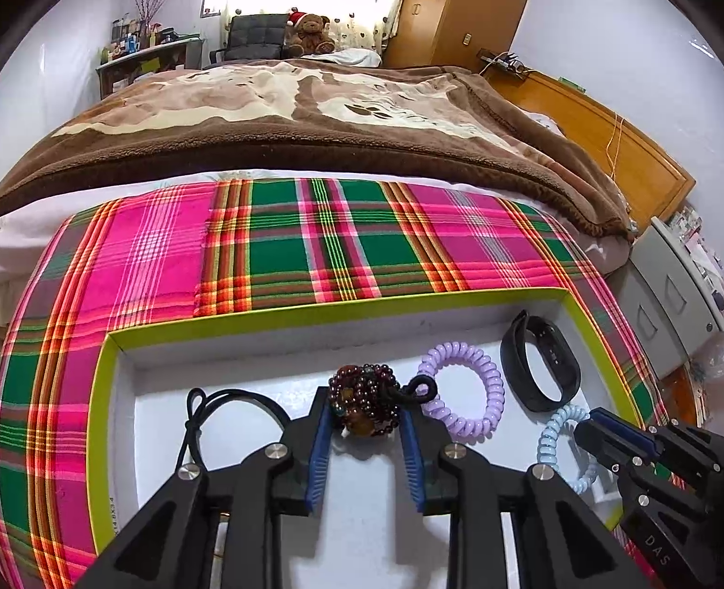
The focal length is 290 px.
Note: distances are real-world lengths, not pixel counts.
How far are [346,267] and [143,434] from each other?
0.496 ft

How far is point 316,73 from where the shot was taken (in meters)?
1.044

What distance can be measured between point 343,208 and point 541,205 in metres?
0.434

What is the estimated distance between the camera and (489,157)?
0.418 metres

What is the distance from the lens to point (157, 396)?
10.9 cm

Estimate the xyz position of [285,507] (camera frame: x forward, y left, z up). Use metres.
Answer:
(0.058, 0.020, -0.053)

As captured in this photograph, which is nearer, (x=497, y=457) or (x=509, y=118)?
(x=497, y=457)

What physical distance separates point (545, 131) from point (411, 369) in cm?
104.3

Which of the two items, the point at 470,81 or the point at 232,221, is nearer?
the point at 232,221

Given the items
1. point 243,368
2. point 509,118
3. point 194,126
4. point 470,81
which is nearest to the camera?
point 243,368

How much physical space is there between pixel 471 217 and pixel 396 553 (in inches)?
10.49

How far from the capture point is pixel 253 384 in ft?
0.406

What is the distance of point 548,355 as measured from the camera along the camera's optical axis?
0.166m

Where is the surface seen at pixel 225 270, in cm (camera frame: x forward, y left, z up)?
(16.6, 8.3, 1.6)

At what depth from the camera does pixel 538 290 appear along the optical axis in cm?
16.6

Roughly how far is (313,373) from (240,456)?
2.05 inches

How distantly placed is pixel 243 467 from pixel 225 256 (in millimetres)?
141

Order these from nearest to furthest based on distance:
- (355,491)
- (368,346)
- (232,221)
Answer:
(355,491) < (368,346) < (232,221)

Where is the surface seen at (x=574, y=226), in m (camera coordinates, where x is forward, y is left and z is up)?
(0.509, -0.463, 0.161)

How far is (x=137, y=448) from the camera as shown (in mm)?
90

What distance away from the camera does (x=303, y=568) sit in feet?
0.249

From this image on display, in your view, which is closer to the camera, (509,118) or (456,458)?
(456,458)

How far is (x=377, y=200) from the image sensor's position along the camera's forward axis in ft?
0.792
